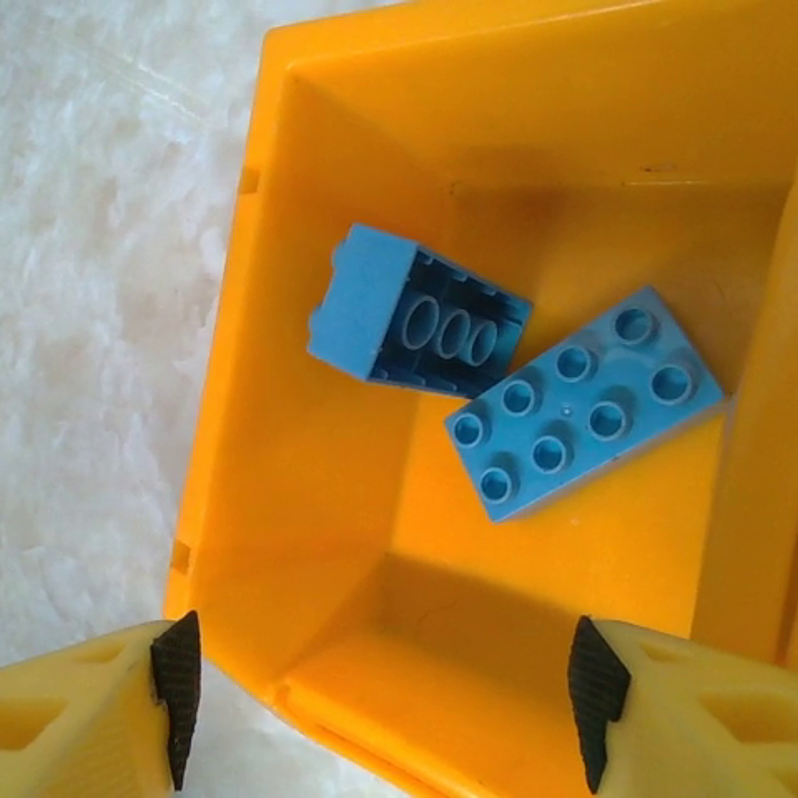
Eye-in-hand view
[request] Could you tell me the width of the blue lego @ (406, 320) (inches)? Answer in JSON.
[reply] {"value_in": 1.2}
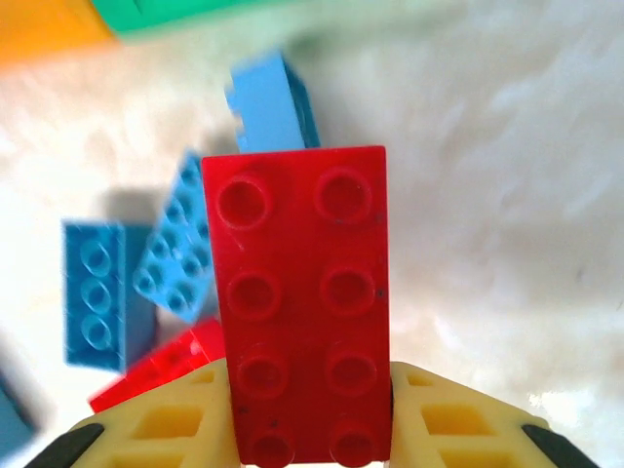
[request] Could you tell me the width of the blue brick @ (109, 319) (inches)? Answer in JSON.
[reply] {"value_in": 1.3}
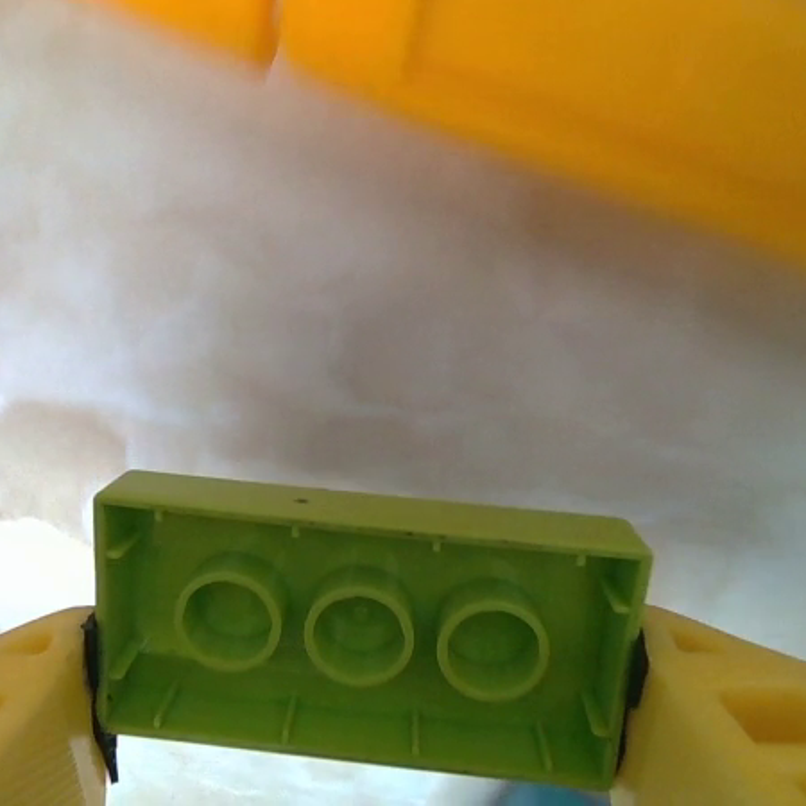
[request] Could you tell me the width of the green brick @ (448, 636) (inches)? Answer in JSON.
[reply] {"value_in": 1.3}
